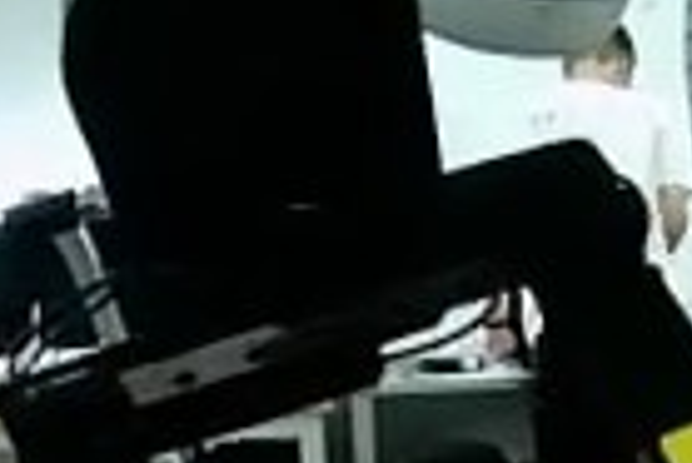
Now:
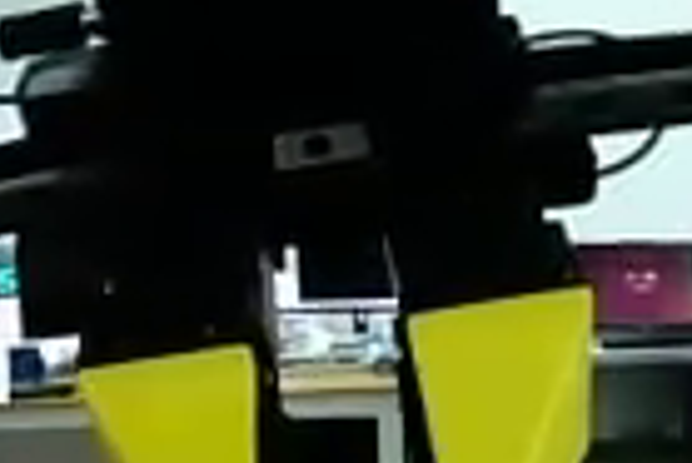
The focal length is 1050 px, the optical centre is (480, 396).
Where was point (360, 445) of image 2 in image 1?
out of view
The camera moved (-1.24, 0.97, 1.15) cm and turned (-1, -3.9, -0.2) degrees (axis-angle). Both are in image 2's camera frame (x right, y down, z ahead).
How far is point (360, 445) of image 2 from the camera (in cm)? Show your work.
In image 1: out of view, so can't triangulate
Depth ≈ 219.5 cm
